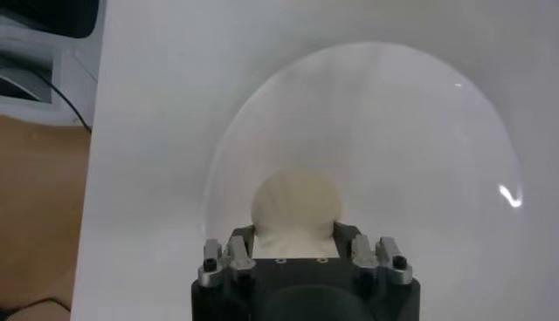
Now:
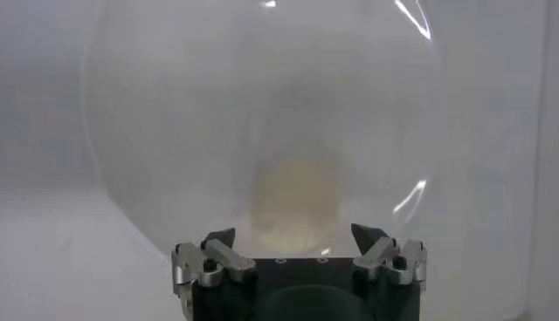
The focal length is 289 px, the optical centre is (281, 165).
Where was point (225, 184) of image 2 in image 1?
hidden
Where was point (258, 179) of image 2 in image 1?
hidden
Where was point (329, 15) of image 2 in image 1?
[417, 134]
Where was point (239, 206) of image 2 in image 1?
hidden
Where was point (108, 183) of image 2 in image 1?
hidden
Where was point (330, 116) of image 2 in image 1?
[407, 223]
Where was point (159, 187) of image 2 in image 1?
hidden
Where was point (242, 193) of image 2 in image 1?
hidden
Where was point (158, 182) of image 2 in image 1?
hidden
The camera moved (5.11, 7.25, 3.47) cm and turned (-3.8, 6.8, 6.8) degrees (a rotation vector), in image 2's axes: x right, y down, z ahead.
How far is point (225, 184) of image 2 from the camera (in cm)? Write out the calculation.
Match in image 1: hidden, so can't triangulate
Depth by eye ≈ 25.0 cm
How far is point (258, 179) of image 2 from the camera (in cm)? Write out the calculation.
Match in image 1: hidden, so can't triangulate
Depth by eye ≈ 25.8 cm
